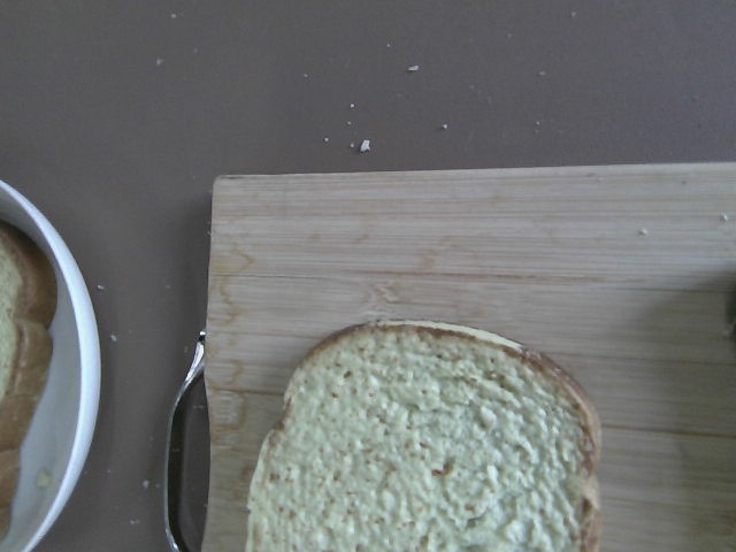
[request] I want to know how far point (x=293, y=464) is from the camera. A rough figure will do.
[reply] It's about 18 cm away.
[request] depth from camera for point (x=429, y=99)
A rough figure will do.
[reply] I'd say 22 cm.
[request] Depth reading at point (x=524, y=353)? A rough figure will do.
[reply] It's roughly 17 cm from the lens.
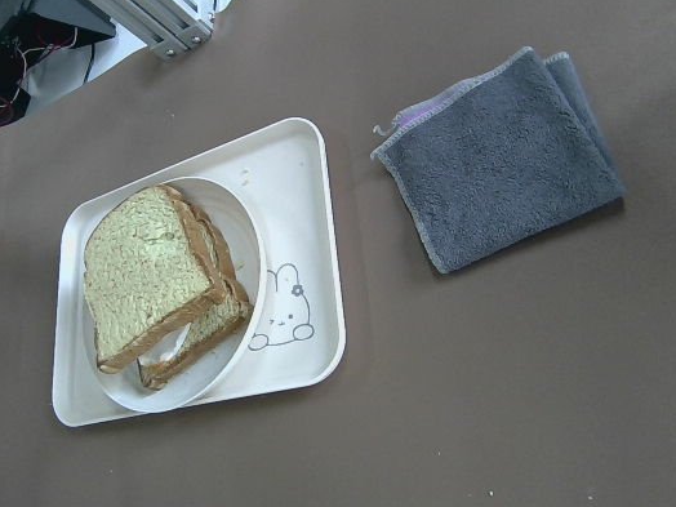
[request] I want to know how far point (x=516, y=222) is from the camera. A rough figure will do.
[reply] It's about 39 cm away.
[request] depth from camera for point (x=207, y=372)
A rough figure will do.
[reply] I'd say 48 cm.
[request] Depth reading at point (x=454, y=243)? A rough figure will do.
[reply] It's roughly 40 cm from the lens.
